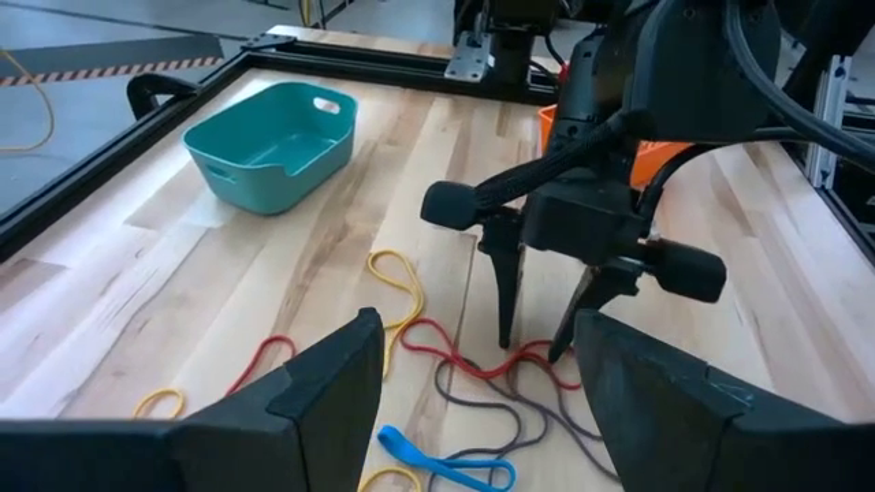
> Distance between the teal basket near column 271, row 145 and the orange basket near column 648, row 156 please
About 0.389 meters.
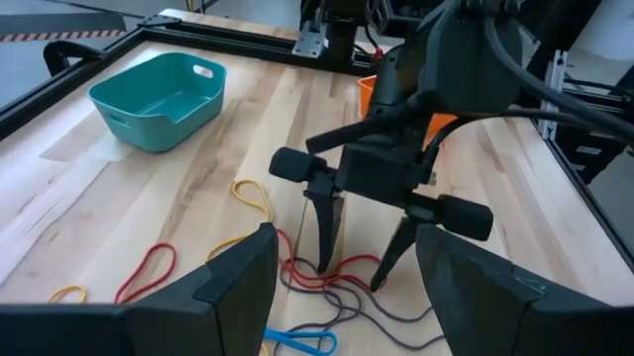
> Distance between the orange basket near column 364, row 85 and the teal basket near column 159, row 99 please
About 0.293 meters.
